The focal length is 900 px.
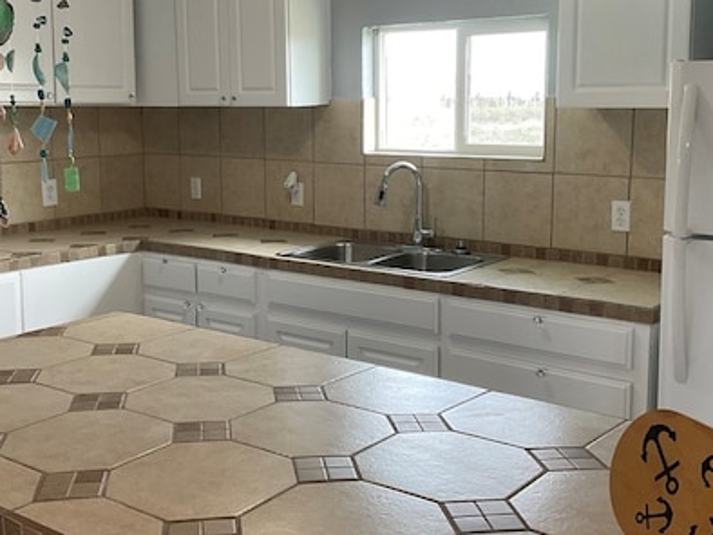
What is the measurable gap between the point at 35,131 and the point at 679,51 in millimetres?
2045

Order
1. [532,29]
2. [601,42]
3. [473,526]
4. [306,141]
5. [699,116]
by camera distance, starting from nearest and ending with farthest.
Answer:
[473,526] < [699,116] < [601,42] < [532,29] < [306,141]

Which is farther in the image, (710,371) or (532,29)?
(532,29)

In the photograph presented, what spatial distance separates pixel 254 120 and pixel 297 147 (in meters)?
0.30

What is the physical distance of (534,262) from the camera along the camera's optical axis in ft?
11.4

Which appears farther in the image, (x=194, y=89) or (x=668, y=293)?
(x=194, y=89)

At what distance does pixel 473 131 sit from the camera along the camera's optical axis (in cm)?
378

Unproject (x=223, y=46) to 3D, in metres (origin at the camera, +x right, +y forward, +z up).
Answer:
(-0.60, 3.98, 1.00)

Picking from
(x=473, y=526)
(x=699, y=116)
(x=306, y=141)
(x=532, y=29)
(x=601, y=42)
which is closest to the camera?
(x=473, y=526)

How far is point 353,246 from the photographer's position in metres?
3.93

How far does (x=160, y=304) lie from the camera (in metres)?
3.99

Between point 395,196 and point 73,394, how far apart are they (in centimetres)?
241

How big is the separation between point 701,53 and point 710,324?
0.95 metres

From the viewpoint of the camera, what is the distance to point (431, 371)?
3.21 metres

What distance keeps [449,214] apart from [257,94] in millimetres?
986

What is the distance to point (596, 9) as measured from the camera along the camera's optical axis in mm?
2975

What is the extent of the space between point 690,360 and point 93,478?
5.98 ft

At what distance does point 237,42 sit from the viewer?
393 cm

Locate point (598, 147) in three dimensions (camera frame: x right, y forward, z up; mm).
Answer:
(893, 3388, 449)

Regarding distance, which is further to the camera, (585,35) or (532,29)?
(532,29)

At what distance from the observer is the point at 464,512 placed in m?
1.25

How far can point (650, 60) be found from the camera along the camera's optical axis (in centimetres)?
291

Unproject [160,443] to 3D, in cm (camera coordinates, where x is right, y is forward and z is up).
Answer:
(-32, 146, -28)
